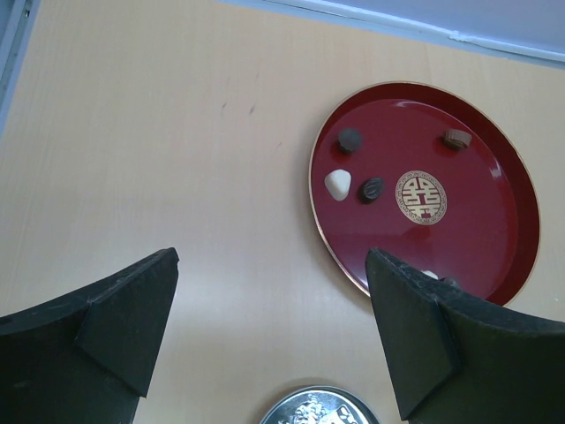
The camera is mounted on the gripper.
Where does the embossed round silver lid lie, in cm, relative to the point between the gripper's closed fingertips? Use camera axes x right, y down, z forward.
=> (3.6, 16.4, 18.0)
